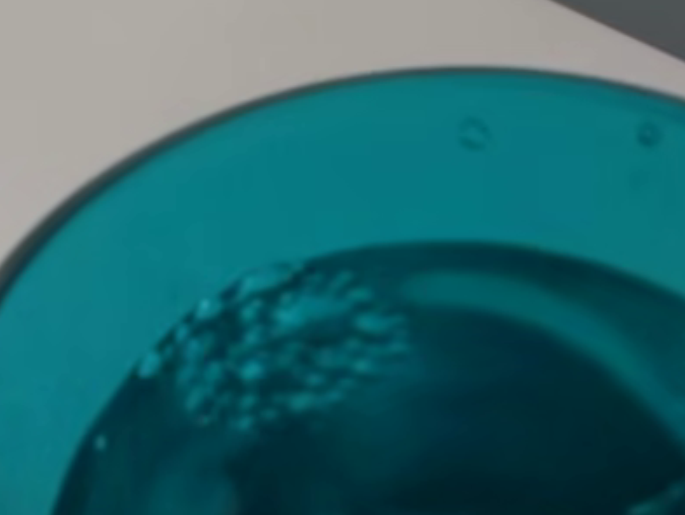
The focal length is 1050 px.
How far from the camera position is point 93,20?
0.273 m

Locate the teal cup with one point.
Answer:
(445,414)

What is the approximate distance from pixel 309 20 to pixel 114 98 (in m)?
0.053

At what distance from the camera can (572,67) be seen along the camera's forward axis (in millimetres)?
245

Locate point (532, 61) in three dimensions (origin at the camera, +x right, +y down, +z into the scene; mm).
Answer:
(45, -46, 247)

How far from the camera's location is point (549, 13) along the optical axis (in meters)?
0.265

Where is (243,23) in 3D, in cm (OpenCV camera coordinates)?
(-2.5, -5.9, 26.7)

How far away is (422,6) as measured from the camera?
0.268 m

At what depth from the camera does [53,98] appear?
0.820 feet

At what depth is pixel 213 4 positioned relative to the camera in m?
0.275

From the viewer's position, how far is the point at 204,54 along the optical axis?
0.259 m

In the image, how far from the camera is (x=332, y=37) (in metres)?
0.261
